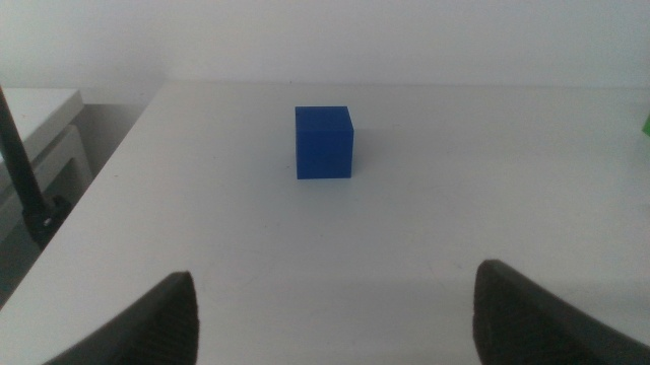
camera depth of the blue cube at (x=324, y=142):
41 cm
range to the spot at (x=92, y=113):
65 cm
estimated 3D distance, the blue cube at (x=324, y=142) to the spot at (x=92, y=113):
41 cm
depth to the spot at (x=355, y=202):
41 cm
